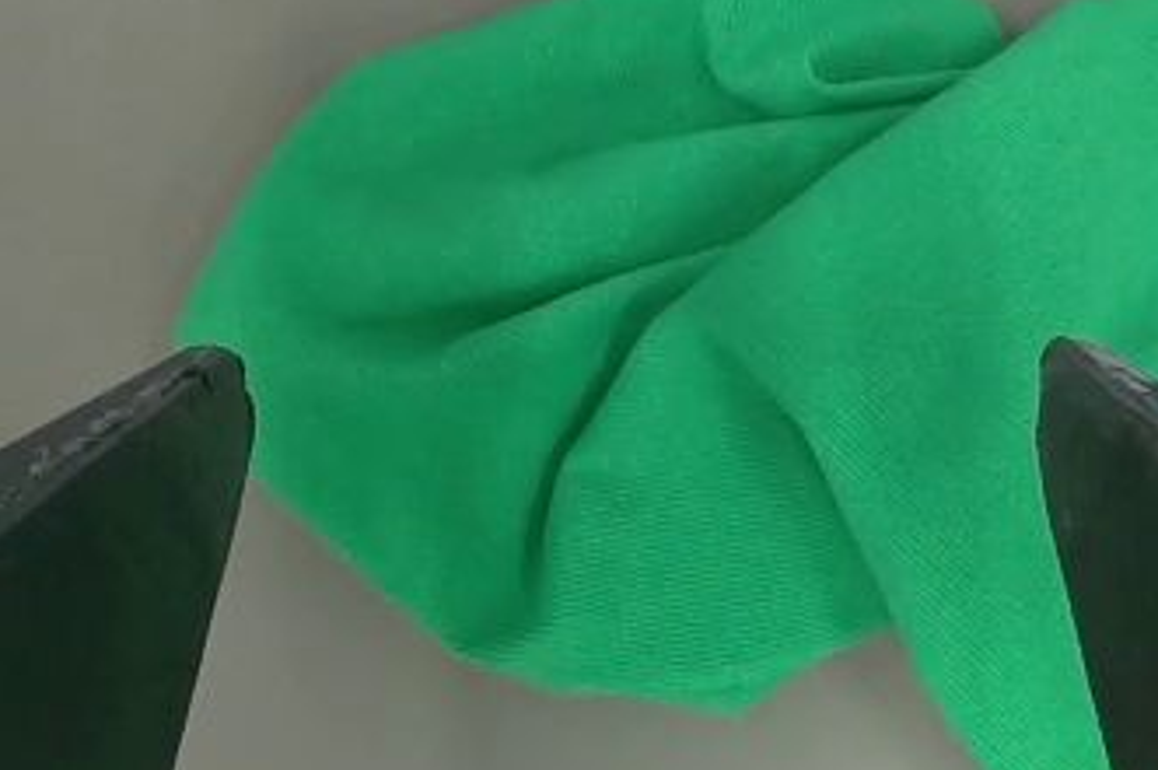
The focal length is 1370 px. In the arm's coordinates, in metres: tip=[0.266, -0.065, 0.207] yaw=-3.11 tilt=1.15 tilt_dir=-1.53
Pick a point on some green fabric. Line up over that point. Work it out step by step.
Green fabric: pixel (645, 302)
Going straight down, the gripper lands at: (648, 489)
Gap right in the image ≈ -0.001 m
Gap up in the image ≈ 0.040 m
Image right, in the arm's axes = (cos(yaw), sin(yaw)) = (cos(-3.11), sin(-3.11)) = (-1.000, -0.032)
Image up, in the arm's axes = (-sin(yaw), cos(yaw)) = (0.032, -1.000)
Move = gap right · image right + gap up · image up = -0.001 · (-1.000, -0.032) + 0.040 · (0.032, -1.000) = (0.002, -0.040) m
New position = tip + move = (0.266, -0.065) + (0.002, -0.040) = (0.268, -0.105) m
Length of the move = √(0.002² + (-0.040)²) = 0.040 m
Lined up before moving (within 0.02 m)? 0.040 ≥ 0.02, so no
